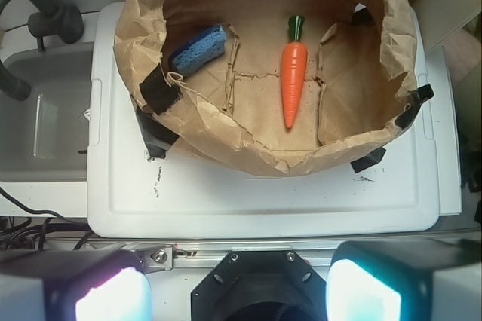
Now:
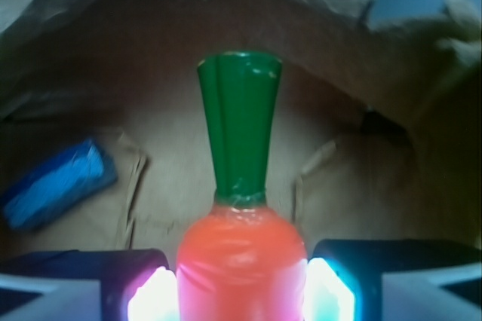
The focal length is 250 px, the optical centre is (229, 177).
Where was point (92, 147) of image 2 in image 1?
[221, 27]
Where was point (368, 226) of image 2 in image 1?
[358, 74]
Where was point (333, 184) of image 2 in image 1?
[338, 52]
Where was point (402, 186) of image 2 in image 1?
[374, 47]
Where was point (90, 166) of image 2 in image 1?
[221, 36]
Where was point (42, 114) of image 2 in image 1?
[181, 21]
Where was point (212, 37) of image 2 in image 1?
out of view
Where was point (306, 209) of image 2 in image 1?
[324, 64]
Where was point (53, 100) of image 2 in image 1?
[188, 13]
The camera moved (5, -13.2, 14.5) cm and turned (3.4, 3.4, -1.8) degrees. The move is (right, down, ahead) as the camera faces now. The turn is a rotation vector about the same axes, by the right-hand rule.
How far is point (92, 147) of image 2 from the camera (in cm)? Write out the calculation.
Match in image 1: (221, 27)
Lens distortion: too large to triangulate
Estimated depth ≈ 12.5 cm
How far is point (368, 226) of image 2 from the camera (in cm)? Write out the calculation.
Match in image 1: (358, 74)
Lens distortion: too large to triangulate
Estimated depth ≈ 15.6 cm
